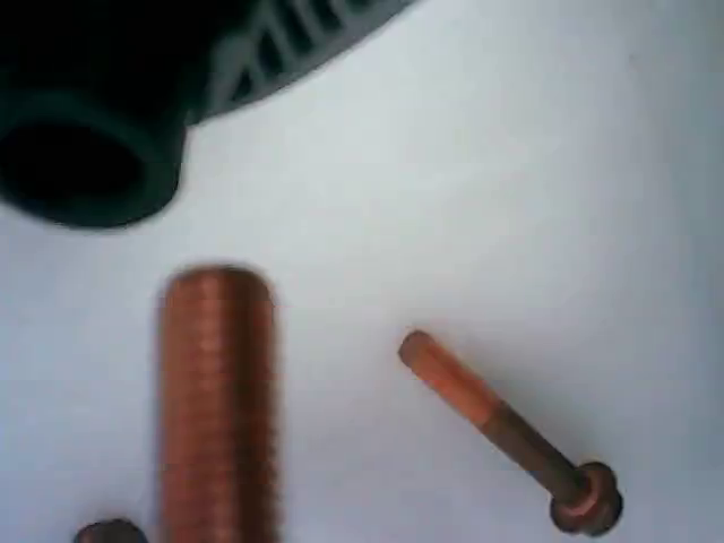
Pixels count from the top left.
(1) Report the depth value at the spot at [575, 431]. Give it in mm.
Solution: Roughly 221 mm from the viewpoint.
